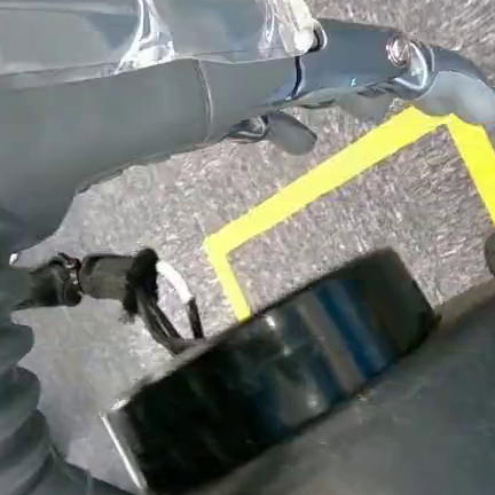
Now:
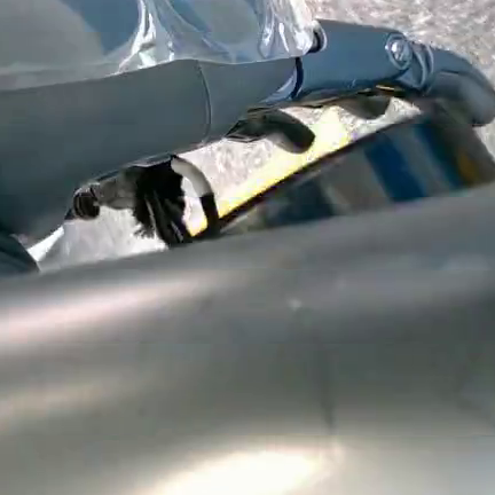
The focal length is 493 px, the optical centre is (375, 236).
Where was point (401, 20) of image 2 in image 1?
hidden
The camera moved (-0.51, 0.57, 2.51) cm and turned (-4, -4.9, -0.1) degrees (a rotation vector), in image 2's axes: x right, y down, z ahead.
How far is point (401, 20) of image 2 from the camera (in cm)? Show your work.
Match in image 1: hidden, so can't triangulate
Depth ~ 49.4 cm
